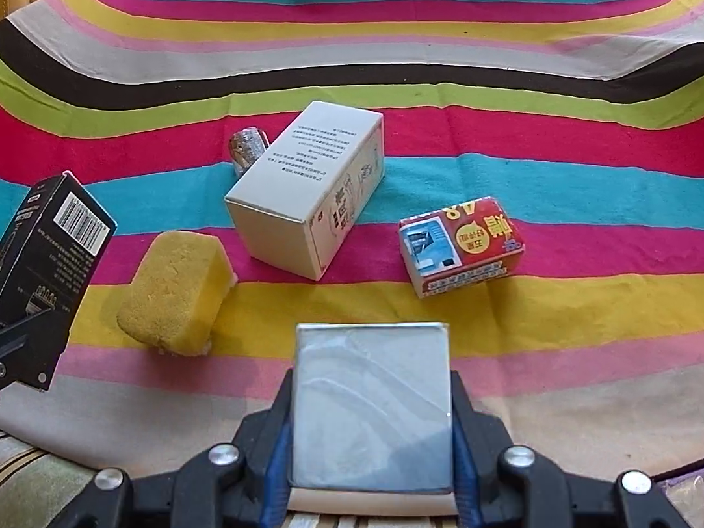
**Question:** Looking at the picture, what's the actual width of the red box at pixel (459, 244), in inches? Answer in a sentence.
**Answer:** A gripper closing on the red box at pixel (459, 244) needs an opening of about 1.7 in.

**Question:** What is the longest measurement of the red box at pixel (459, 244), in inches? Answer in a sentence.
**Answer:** At its longest, the red box at pixel (459, 244) measures roughly 2.4 in.

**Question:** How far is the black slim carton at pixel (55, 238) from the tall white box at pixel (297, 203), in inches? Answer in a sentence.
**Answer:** A straight line from the black slim carton at pixel (55, 238) to the tall white box at pixel (297, 203) would be 4.5 in long.

